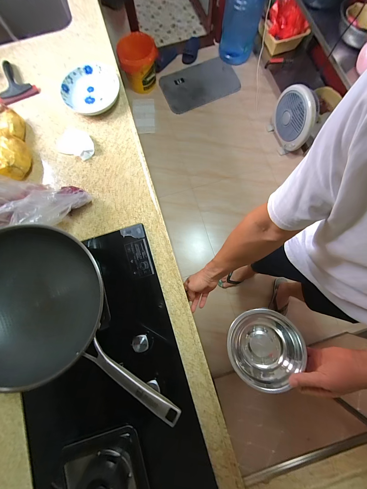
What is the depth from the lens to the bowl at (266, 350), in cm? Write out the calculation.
Edge pixels: (266, 308), (266, 392)
True size across the view ≈ 18.1 cm
Size in the image = 392 - 308 = 84 px
Focal length ≈ 200 px
Distance from the camera = focal length · true size / size in the image = 200 · 18.1 / 84 = 43.1 cm
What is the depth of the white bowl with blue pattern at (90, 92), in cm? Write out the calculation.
Edge pixels: (60, 89), (119, 89)
True size across the view ≈ 20.4 cm
Size in the image = 119 - 60 = 59 px
Distance from the camera = focal length · true size / size in the image = 200 · 20.4 / 59 = 69.2 cm
